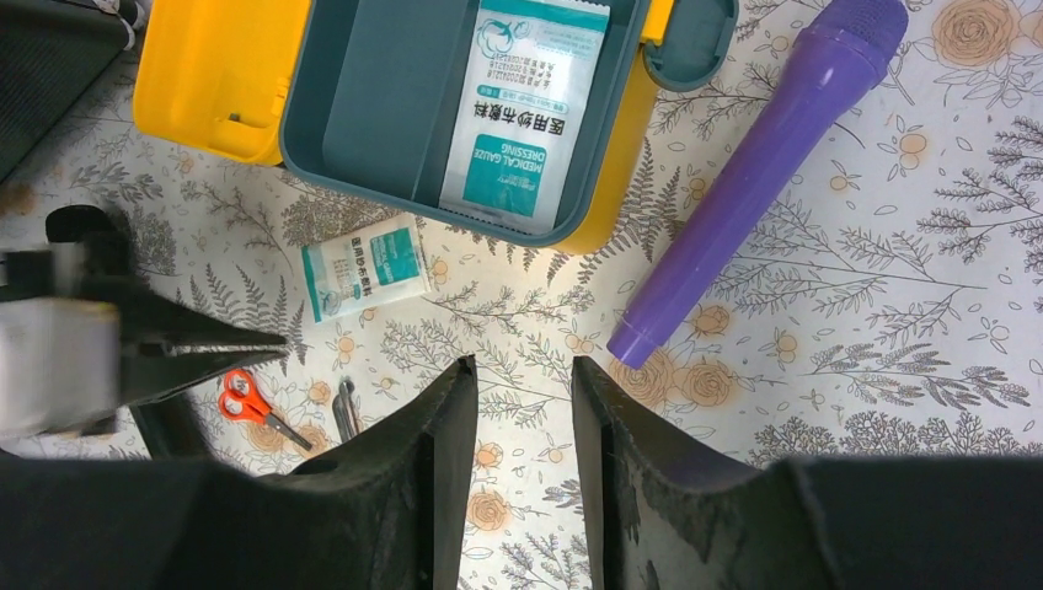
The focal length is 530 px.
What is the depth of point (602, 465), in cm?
9.1
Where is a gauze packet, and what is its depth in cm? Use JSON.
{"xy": [538, 39], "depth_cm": 23.4}
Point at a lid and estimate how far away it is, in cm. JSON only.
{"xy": [685, 58], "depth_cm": 22.5}
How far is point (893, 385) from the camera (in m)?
0.300
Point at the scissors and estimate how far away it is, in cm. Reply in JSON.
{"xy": [240, 392], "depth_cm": 42.1}
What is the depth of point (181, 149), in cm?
43.4
